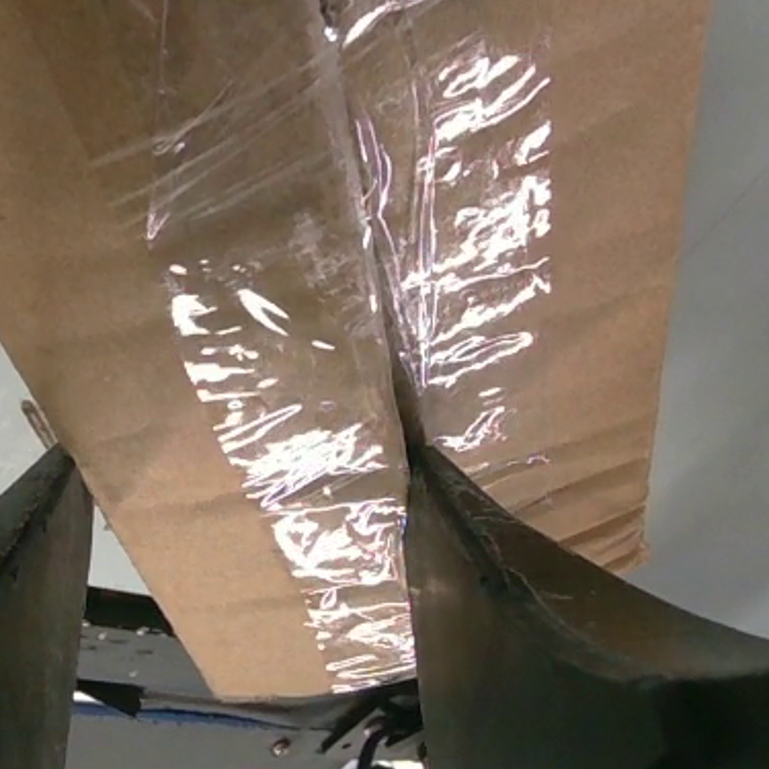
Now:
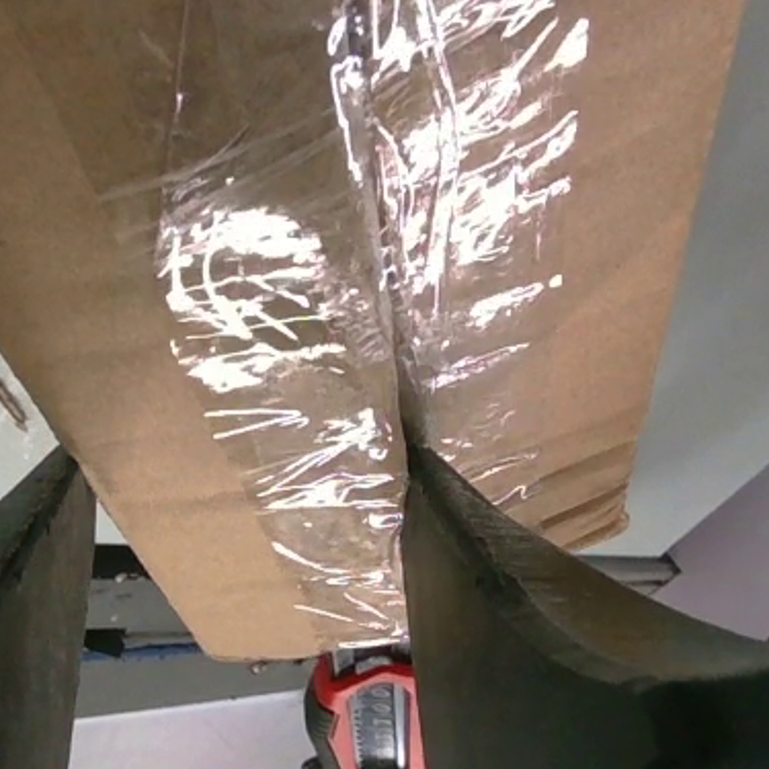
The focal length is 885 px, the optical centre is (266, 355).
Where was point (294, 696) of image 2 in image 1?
out of view
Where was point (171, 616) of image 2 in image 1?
[191, 679]
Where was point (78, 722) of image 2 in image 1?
out of view
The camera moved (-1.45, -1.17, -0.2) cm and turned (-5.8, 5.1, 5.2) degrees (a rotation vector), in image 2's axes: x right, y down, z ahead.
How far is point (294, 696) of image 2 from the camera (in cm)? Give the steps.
Match in image 1: out of view, so can't triangulate
Depth by eye ≈ 57.5 cm
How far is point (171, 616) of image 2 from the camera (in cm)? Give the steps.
Match in image 1: (191, 679)
Lens distortion: small
With the camera's turn undone = (191, 679) rotated by (5.8, -5.1, -5.2) degrees = (140, 592)
Disparity in x = 140 − 171 = -31 px
Pixels from centre = 140 − 266 = -126 px
Depth = (focal length × move right − pixels from centre × move ahead) / disparity = (885 × (-1.45) − (-126) × (-0.2)) / (-31) = (-1283.25 − 25.2) / (-31) = -1308.45 / (-31) = 42.2 cm
